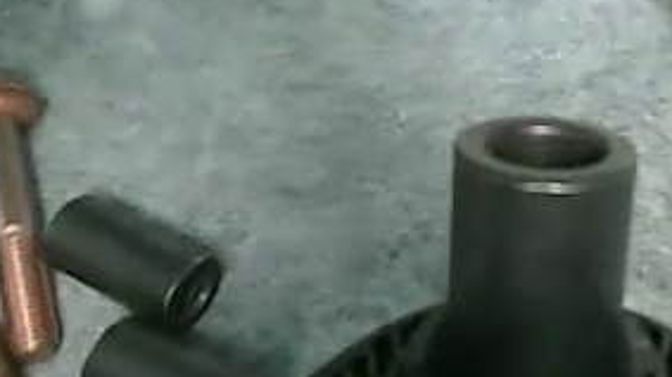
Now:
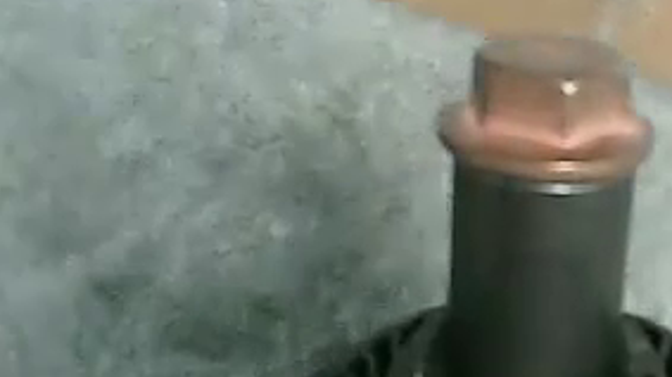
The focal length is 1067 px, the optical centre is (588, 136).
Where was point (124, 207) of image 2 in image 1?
hidden
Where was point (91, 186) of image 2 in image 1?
hidden
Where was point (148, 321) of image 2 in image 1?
hidden
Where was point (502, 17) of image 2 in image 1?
out of view
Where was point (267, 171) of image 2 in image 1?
hidden
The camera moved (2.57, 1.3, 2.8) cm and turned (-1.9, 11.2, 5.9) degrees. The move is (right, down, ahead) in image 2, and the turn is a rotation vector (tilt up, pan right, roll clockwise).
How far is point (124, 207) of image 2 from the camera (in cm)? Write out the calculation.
Same point in image 1: hidden, so can't triangulate
Depth by eye ~ 21.1 cm
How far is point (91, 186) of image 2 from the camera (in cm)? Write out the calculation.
Same point in image 1: hidden, so can't triangulate
Depth by eye ~ 21.2 cm
